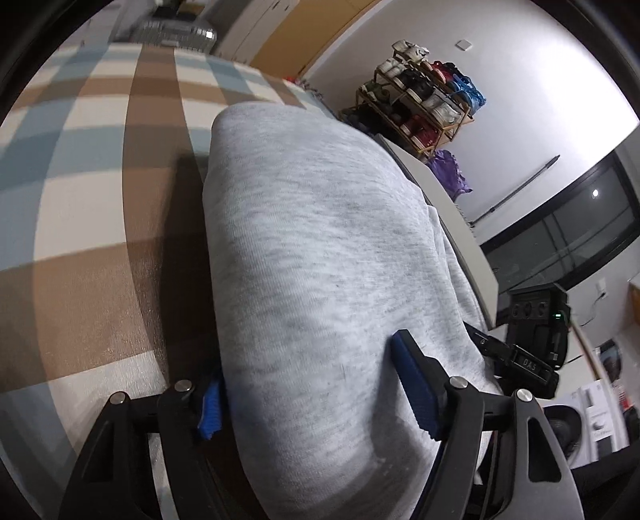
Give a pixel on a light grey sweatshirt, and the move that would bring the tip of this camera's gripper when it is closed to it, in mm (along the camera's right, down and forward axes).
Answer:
[312, 240], offset (-6, -48, -24)

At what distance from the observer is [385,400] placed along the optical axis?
9.5cm

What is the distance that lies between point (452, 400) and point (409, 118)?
1.451m

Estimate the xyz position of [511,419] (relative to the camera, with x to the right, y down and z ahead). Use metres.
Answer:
(0.069, 0.055, 0.058)

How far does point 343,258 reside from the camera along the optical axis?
0.375 feet

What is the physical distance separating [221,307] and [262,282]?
0.071 feet

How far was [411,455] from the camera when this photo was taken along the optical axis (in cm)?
8.7

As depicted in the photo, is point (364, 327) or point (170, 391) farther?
point (364, 327)

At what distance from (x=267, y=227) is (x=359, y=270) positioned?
0.048 m

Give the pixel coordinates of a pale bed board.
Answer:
[451, 208]

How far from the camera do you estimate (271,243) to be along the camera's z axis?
96 mm

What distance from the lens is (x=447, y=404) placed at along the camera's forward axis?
6.9 centimetres

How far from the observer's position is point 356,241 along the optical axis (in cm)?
12.5

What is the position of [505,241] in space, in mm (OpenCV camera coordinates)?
(1421, -239, 1545)

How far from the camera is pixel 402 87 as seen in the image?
3.371 ft

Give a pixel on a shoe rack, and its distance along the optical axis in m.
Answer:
(417, 107), 1.067 m

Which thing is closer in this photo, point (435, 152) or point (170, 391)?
point (170, 391)

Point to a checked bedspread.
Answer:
(99, 192)

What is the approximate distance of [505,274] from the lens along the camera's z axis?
5.270 ft

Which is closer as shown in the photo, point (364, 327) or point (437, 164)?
point (364, 327)

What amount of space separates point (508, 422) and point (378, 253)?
0.106 m
